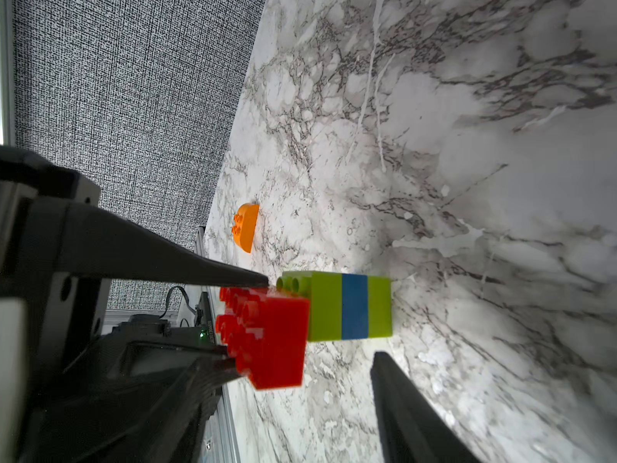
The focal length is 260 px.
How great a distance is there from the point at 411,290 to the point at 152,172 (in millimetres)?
632

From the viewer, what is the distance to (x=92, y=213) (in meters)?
0.078

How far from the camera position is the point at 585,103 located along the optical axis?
4.04 inches

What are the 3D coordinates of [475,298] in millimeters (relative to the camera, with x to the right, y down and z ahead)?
(75, 28, 124)

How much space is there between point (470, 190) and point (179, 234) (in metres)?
0.710

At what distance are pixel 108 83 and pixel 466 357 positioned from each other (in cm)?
66.8

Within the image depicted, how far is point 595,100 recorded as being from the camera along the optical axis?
0.101 m

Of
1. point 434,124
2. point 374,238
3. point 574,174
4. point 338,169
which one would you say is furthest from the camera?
point 338,169

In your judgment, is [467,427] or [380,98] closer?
[467,427]

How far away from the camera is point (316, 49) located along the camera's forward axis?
0.920 ft

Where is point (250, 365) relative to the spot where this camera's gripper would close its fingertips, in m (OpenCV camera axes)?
(-0.015, -0.001, 0.003)

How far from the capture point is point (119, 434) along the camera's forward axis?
0.276ft

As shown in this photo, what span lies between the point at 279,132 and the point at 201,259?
267 millimetres

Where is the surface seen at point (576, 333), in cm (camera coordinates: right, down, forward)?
(9.2, 3.3, 9.8)

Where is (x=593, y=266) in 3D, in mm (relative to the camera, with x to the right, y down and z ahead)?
(96, 11, 96)

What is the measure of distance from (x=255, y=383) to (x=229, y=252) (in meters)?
0.361

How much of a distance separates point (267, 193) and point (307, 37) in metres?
0.180

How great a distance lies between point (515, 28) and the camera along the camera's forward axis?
124 millimetres

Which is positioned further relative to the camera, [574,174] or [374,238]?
[374,238]

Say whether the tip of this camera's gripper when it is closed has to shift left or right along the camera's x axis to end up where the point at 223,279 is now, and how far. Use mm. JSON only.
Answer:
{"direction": "left", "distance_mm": 28}

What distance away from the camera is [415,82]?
16.6cm

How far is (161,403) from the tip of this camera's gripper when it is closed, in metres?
0.043

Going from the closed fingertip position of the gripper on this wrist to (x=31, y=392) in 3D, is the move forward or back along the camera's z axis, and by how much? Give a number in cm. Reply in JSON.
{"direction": "back", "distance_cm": 2.7}

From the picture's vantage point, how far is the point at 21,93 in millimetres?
430

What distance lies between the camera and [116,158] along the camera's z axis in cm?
54.2

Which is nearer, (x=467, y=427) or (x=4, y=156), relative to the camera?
(x=4, y=156)

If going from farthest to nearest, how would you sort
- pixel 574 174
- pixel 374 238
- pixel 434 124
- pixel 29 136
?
1. pixel 29 136
2. pixel 374 238
3. pixel 434 124
4. pixel 574 174
